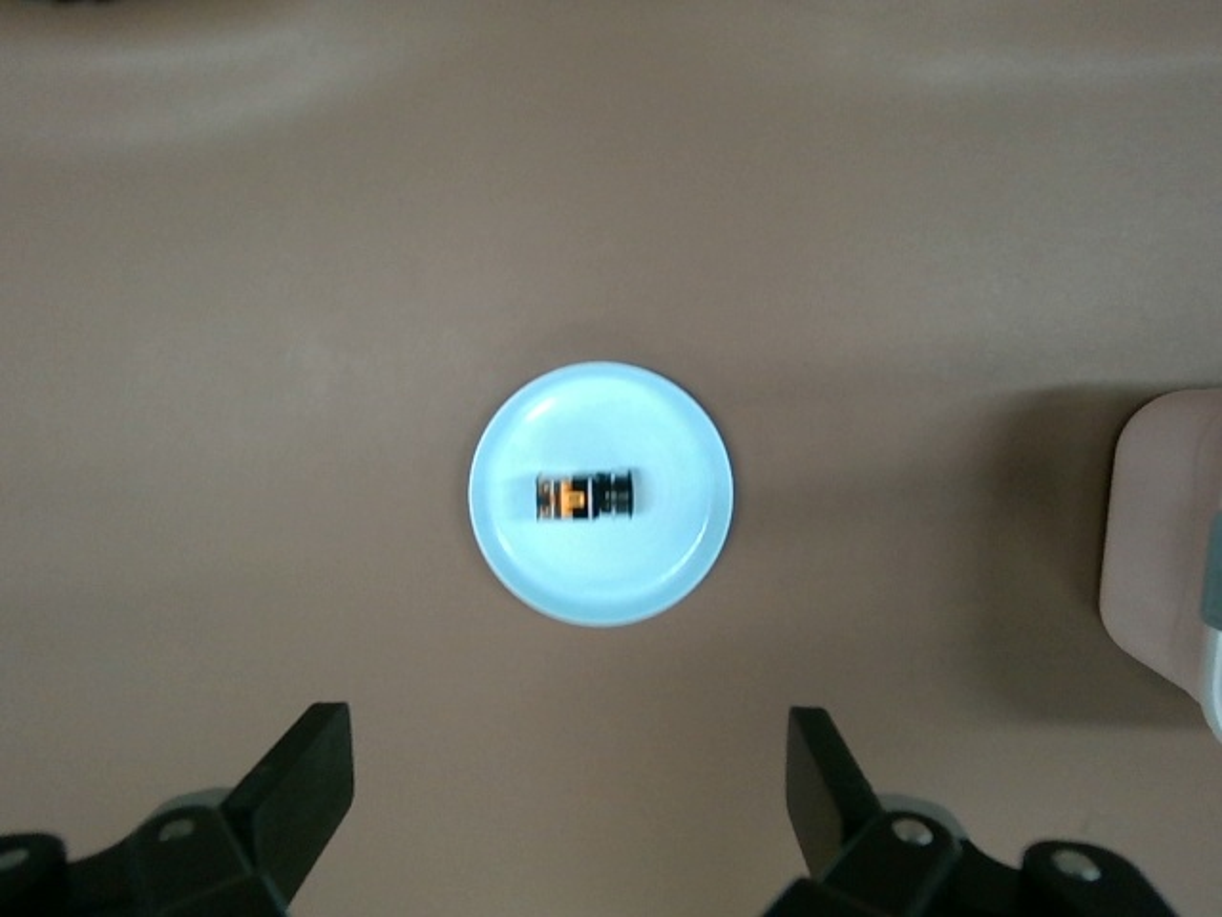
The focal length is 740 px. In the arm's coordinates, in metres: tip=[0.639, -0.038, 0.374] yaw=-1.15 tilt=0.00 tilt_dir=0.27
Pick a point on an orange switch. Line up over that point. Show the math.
Orange switch: pixel (589, 497)
Going straight down, the gripper lands at: (603, 512)
Error right in the image ≈ -0.010 m
Error up in the image ≈ 0.012 m
Image right, in the arm's axes = (cos(yaw), sin(yaw)) = (cos(-1.15), sin(-1.15)) = (0.408, -0.913)
Image up, in the arm's axes = (-sin(yaw), cos(yaw)) = (0.913, 0.408)
Move = error right × image right + error up × image up = -0.010 × (0.408, -0.913) + 0.012 × (0.913, 0.408) = (0.007, 0.014) m
Goal = tip + move = (0.639, -0.038) + (0.007, 0.014) = (0.646, -0.024) m
Length of the move = √(0.007² + 0.014²) = 0.016 m
Lined up already (within 0.02 m)? 0.016 < 0.02, so yes
